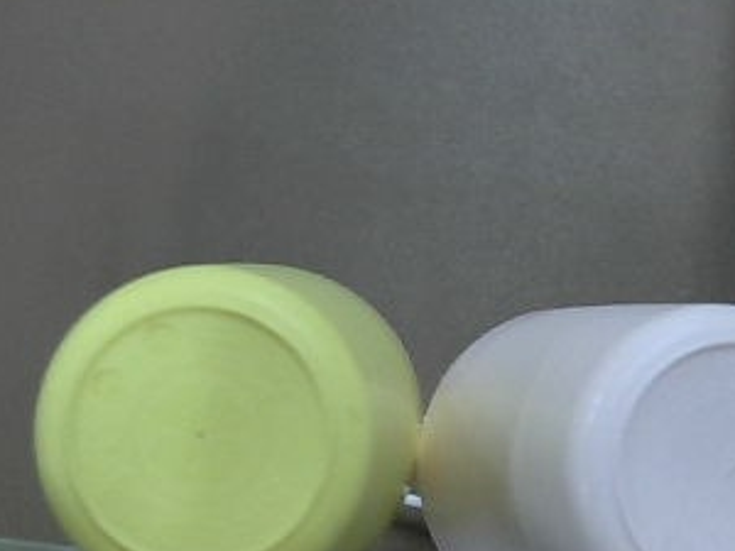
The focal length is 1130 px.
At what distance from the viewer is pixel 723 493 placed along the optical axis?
185 mm

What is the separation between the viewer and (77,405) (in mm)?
190

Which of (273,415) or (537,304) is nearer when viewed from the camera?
(273,415)

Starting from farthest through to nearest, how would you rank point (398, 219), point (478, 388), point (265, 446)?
1. point (398, 219)
2. point (478, 388)
3. point (265, 446)

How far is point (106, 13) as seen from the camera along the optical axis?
0.386 meters

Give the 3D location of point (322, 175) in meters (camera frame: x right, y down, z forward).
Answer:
(-0.014, -0.032, 0.370)

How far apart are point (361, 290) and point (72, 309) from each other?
9.0cm

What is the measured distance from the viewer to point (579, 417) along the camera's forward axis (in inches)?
7.39

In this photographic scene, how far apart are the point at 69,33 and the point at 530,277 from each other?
17.0cm

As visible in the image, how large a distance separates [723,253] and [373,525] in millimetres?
197

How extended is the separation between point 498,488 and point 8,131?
0.759ft

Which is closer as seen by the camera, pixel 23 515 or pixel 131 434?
pixel 131 434

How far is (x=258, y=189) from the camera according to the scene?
0.369 meters

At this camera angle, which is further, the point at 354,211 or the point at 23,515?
the point at 354,211

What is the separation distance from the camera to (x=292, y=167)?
0.371 metres

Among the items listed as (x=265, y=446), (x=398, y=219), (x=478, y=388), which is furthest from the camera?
(x=398, y=219)

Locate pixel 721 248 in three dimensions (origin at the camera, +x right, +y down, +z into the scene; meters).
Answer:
(0.114, -0.009, 0.362)

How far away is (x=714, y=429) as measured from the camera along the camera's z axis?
0.187m

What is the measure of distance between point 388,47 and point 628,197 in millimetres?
93

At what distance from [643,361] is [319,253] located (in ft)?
0.611

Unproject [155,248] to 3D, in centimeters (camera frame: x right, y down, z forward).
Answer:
(-6.7, -0.8, 36.4)

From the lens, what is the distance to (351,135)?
374mm

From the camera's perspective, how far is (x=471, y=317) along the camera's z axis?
35.7 cm
